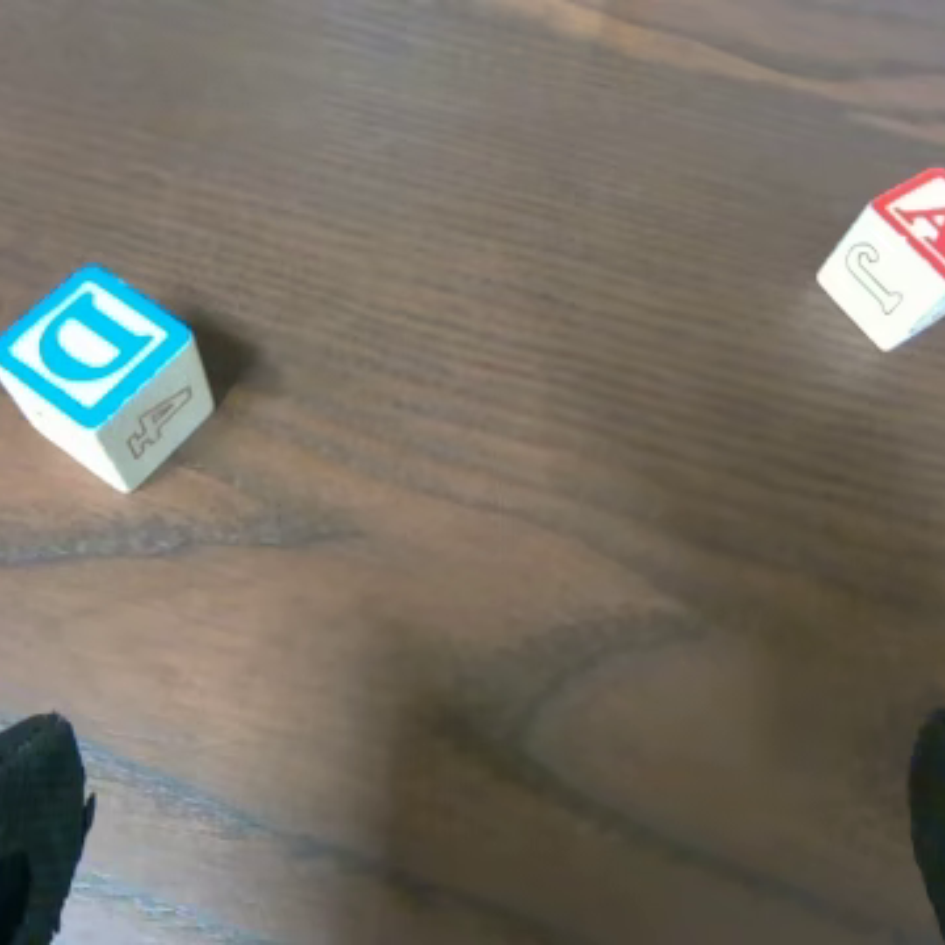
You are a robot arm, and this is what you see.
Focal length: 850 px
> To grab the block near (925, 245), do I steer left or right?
right
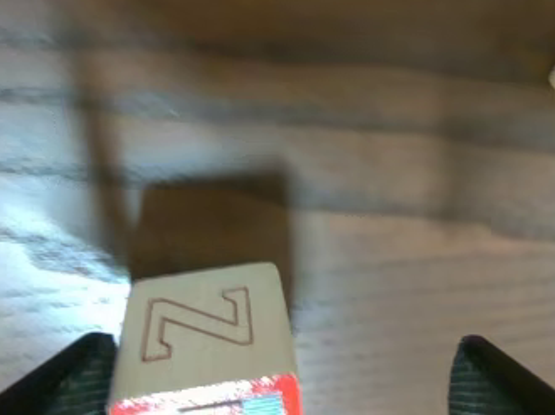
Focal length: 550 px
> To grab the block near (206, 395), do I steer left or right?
left
